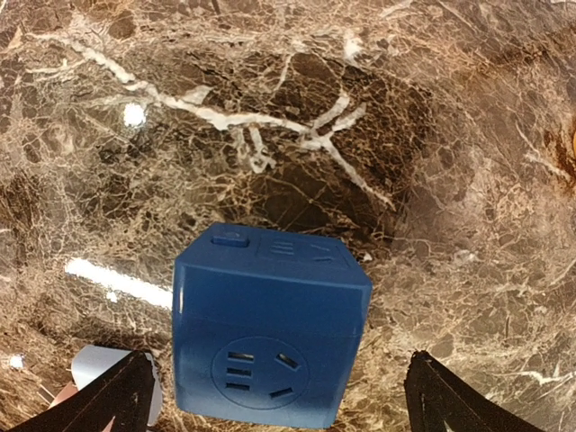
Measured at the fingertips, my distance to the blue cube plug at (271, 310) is 1.1 in.
